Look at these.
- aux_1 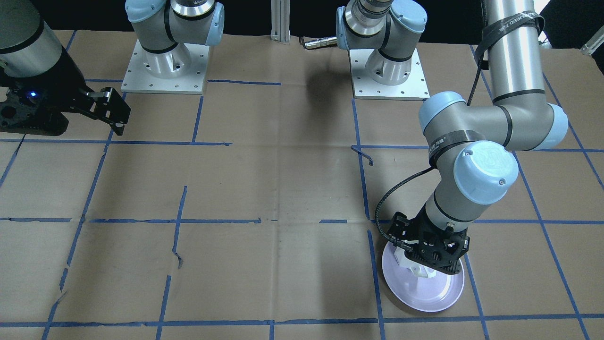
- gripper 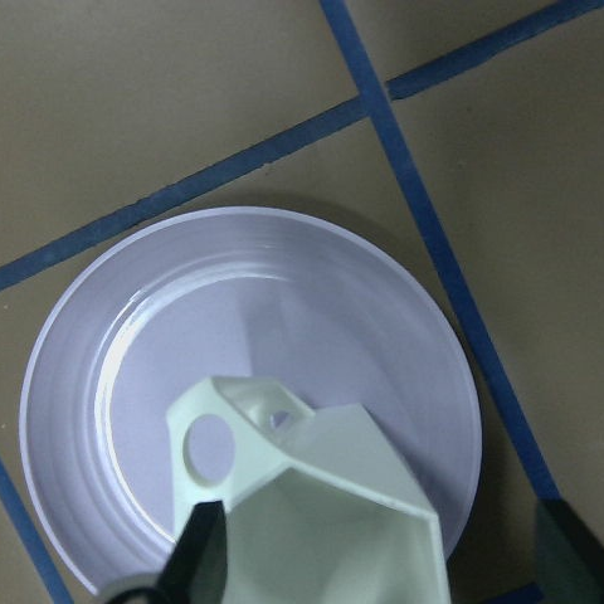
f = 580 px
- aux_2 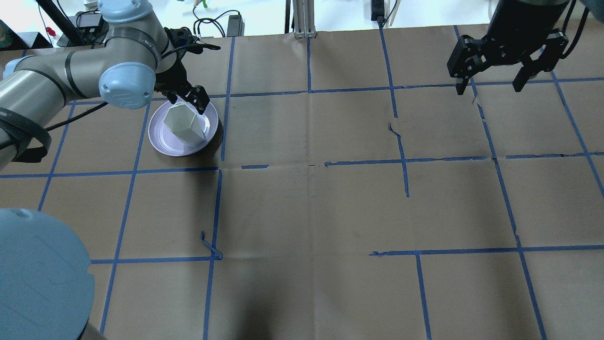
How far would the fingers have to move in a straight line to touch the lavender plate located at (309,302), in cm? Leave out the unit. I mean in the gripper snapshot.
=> 12.0
